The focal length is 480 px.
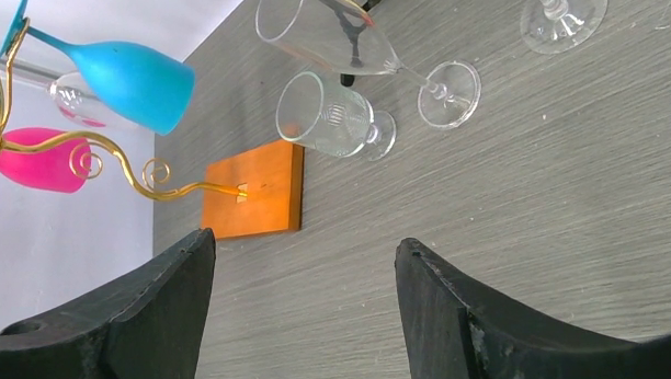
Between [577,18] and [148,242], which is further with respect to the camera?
[148,242]

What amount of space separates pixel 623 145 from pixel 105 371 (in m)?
0.375

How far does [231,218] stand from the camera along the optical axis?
2.176ft

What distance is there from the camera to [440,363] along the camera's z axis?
99mm

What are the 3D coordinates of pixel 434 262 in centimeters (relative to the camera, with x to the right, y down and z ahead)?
(2.4, 1.8, 11.8)

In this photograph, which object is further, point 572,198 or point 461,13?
point 461,13

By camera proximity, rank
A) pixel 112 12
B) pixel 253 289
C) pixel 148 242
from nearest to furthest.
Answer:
pixel 253 289 < pixel 112 12 < pixel 148 242

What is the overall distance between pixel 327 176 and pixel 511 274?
249mm

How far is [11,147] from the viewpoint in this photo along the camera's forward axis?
1.498 feet

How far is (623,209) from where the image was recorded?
0.343 metres

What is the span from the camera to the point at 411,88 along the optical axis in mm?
498

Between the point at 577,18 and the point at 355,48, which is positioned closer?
the point at 355,48

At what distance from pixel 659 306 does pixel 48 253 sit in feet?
2.908

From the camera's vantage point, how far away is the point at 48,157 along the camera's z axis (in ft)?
1.726

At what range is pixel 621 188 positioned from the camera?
13.62 inches

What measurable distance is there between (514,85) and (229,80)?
495 millimetres

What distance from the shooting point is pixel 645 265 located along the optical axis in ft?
1.077

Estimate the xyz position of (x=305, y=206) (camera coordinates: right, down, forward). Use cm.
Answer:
(-3.8, 2.1, 58.7)

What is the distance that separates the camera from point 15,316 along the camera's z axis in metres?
0.753

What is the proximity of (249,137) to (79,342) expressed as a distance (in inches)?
25.69

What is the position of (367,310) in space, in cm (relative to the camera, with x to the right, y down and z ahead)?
(3.3, 12.5, 49.1)

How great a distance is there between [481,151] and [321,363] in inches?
11.24

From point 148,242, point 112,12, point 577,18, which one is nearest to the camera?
point 577,18
